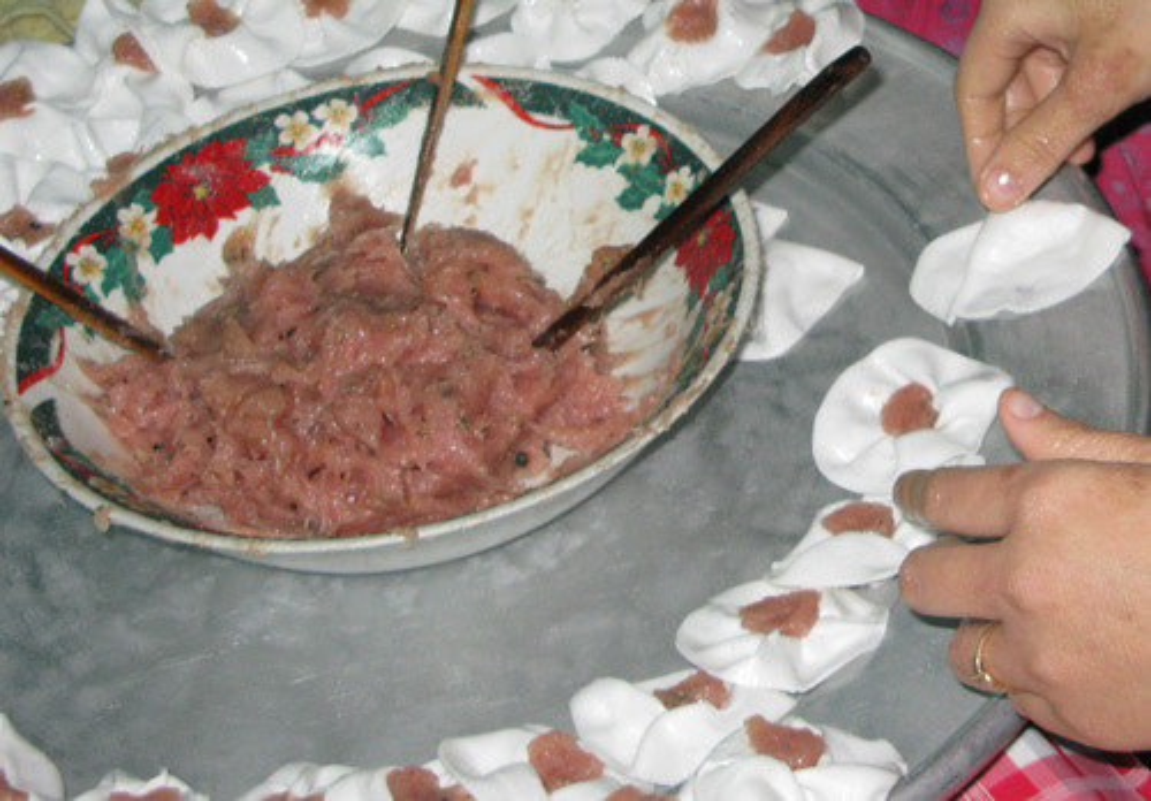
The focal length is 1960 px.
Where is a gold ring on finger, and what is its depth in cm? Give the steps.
Position in the image: (984, 661)
Edges: (984, 627), (988, 691)
Apparent span = √((988 − 984)² + (691 − 627)²) = 64 px
True span ≈ 1.7 cm
Distance from the camera = focal length × true span ÷ apparent span = 1960 × 1.7 ÷ 64 = 52.1 cm
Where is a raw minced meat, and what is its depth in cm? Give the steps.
Position in the image: (364, 385)
Edges: (102, 413), (604, 357)
Apparent span = √((604 − 102)² + (413 − 357)²) = 505 px
True span ≈ 15.4 cm
Distance from the camera = focal length × true span ÷ apparent span = 1960 × 15.4 ÷ 505 = 59.8 cm
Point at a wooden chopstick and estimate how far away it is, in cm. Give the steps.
Position in the image: (703, 199)
Edges: (535, 346), (866, 49)
Apparent span = √((866 − 535)² + (346 − 49)²) = 445 px
True span ≈ 13.0 cm
Distance from the camera = focal length × true span ÷ apparent span = 1960 × 13.0 ÷ 445 = 57.3 cm
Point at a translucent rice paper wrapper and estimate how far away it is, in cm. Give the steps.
Position in the image: (661, 728)
Edges: (576, 730), (790, 710)
Apparent span = √((790 − 576)² + (730 − 710)²) = 215 px
True span ≈ 5.8 cm
Distance from the camera = focal length × true span ÷ apparent span = 1960 × 5.8 ÷ 215 = 52.9 cm
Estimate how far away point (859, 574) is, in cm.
55.5
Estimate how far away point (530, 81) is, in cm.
64.6
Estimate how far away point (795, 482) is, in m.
0.591
